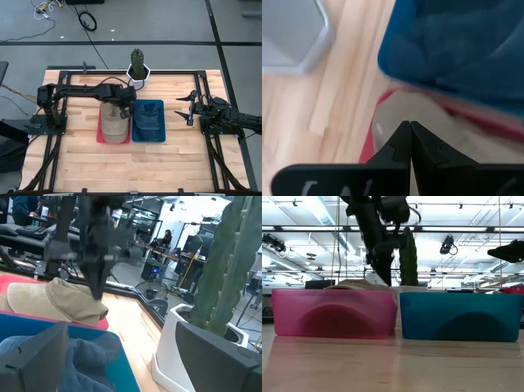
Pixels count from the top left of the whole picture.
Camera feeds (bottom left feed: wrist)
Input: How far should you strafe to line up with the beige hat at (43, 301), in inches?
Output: left by 5.3in
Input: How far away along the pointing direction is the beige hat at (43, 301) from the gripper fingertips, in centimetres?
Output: 25.8cm
